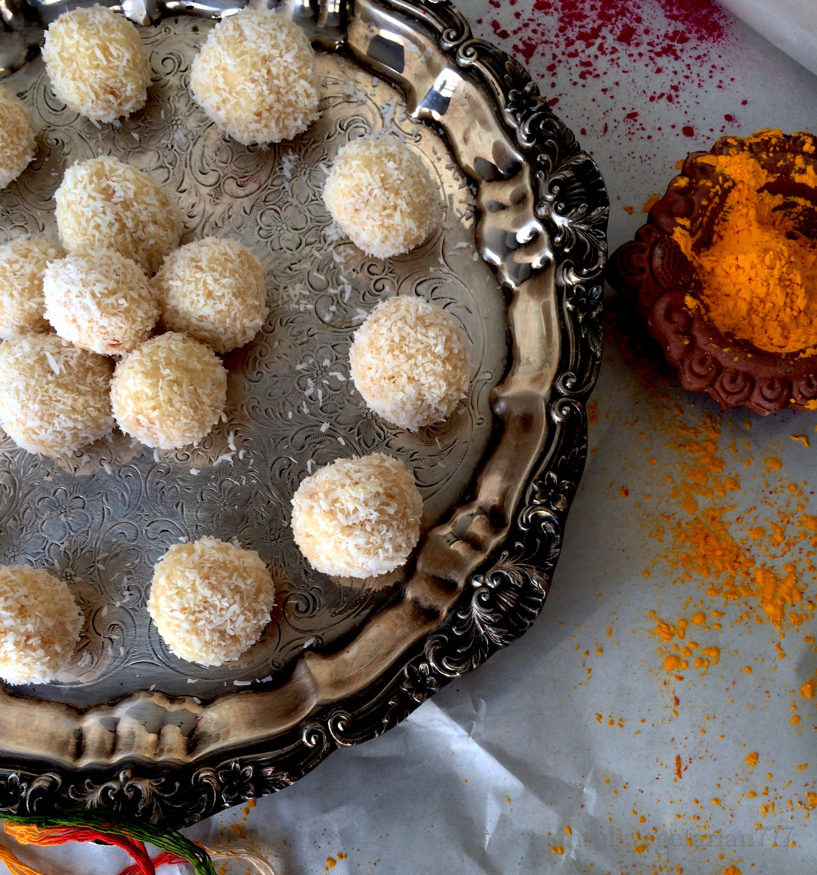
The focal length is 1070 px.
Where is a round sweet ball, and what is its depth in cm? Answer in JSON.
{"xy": [256, 78], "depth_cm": 29.2}
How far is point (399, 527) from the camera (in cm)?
27.3
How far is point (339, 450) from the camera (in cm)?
29.9
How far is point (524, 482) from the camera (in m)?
0.28
